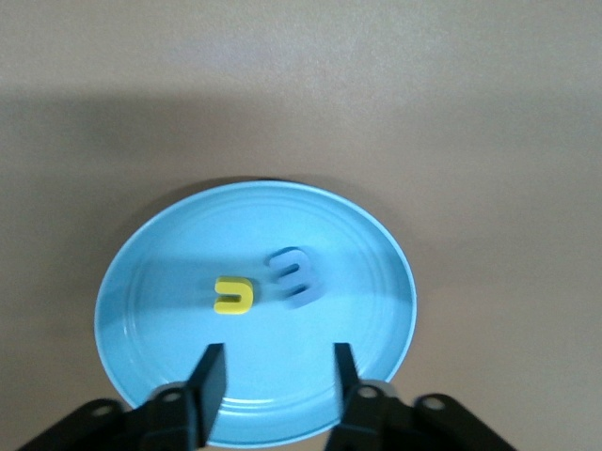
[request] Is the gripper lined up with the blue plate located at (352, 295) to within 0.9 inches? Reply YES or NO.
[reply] NO
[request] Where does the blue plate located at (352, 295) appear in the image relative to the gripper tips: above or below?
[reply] above
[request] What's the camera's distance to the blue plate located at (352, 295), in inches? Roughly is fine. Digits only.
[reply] 10
